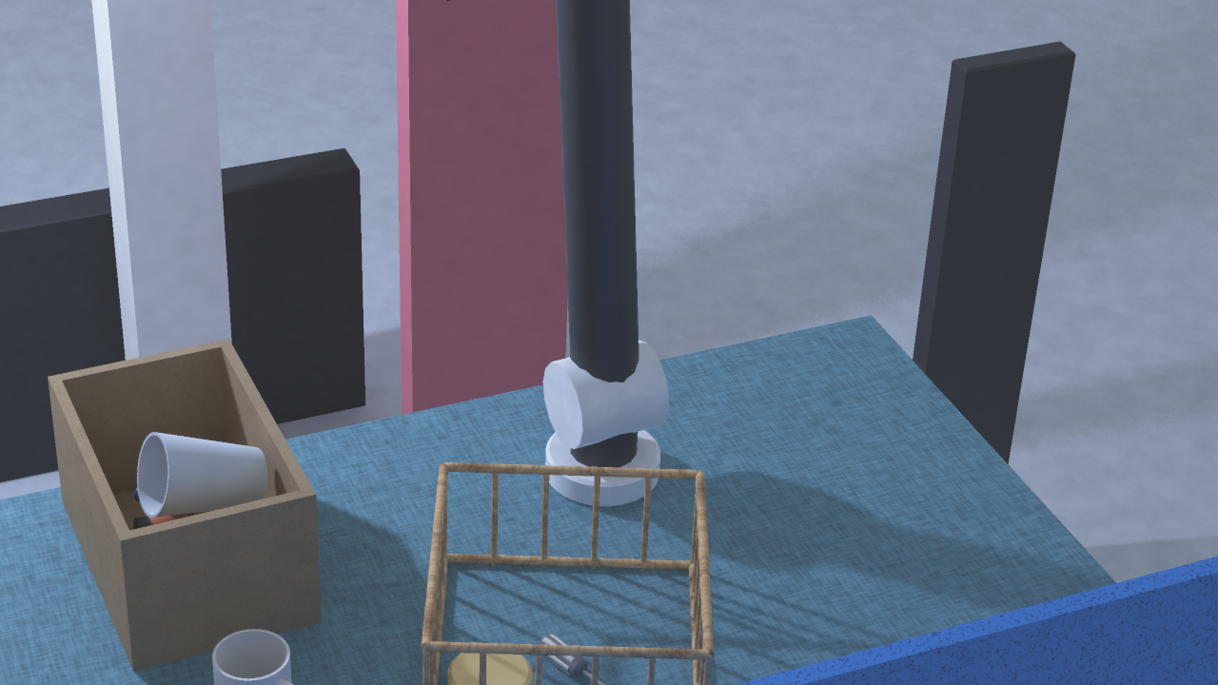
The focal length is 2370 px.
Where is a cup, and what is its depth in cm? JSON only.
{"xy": [197, 475], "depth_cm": 239.7}
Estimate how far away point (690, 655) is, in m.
2.256
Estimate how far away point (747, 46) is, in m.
5.466
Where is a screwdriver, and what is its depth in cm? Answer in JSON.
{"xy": [566, 662], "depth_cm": 241.1}
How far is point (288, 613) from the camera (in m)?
2.448
